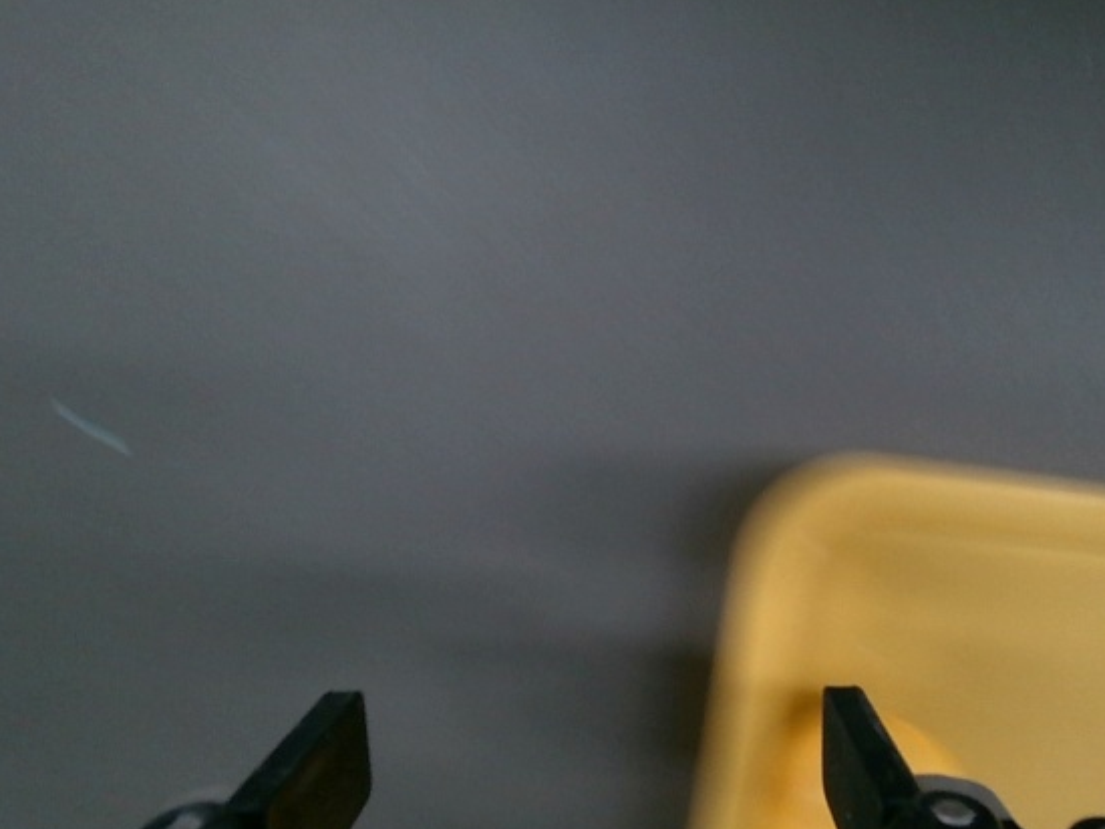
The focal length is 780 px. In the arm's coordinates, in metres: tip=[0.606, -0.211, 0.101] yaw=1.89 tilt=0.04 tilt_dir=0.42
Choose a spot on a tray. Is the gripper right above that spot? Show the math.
Tray: at (1003, 618)
Spot straight below the gripper: (614, 596)
Gap right in the picture ≈ 0.129 m
Gap up in the picture ≈ -0.010 m
Picture right, in the arm's axes = (cos(yaw), sin(yaw)) = (cos(1.89), sin(1.89)) = (-0.314, 0.949)
Picture up, in the arm's axes = (-sin(yaw), cos(yaw)) = (-0.949, -0.314)
Move = gap right × picture right + gap up × picture up = 0.129 × (-0.314, 0.949) + (-0.010) × (-0.949, -0.314) = (-0.031, 0.126) m
Goal = tip + move = (0.606, -0.211) + (-0.031, 0.126) = (0.575, -0.085) m
Distance to move = √((-0.031)² + 0.126²) = 0.130 m
Lined up (within 0.02 m)? 0.130 ≥ 0.02, so no
